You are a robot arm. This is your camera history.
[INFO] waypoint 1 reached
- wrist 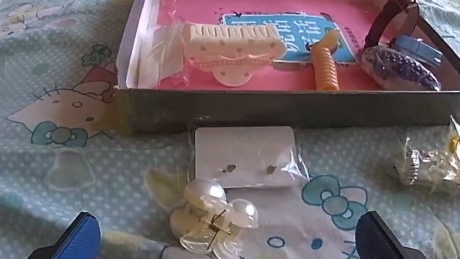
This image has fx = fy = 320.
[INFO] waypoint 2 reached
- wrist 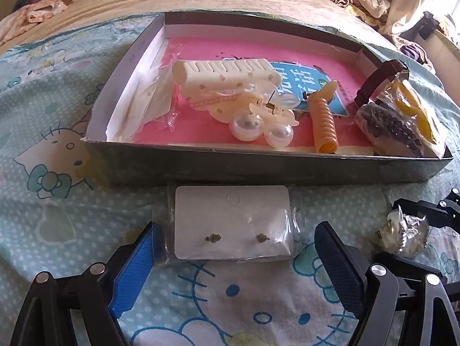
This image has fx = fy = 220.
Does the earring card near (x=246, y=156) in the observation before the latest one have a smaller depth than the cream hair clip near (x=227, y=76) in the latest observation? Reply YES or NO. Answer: NO
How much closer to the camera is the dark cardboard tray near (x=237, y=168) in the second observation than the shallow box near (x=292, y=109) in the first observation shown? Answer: 9.3cm
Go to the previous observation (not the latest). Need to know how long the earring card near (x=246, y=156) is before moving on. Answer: about 6.4cm
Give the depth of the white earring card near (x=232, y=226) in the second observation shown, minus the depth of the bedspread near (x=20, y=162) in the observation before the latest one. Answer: -7.0cm
